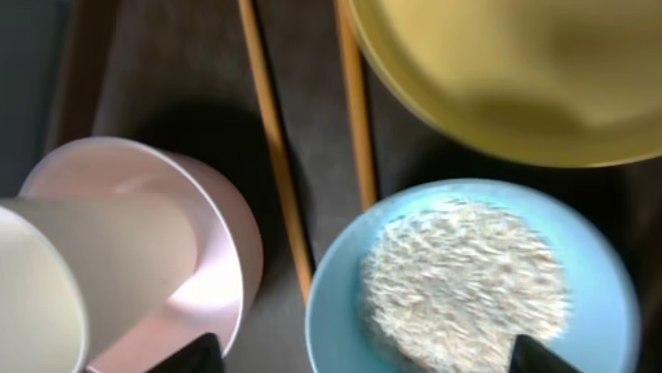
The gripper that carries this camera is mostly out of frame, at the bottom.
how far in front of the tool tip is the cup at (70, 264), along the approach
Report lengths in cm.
About 5.5 centimeters.
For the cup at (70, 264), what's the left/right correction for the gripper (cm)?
Left: 10.3 centimeters.
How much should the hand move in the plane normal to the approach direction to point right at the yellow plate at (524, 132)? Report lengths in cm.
Right: 6.9 centimeters, then up: 3.0 centimeters.
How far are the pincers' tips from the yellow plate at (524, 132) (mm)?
About 129 millimeters.
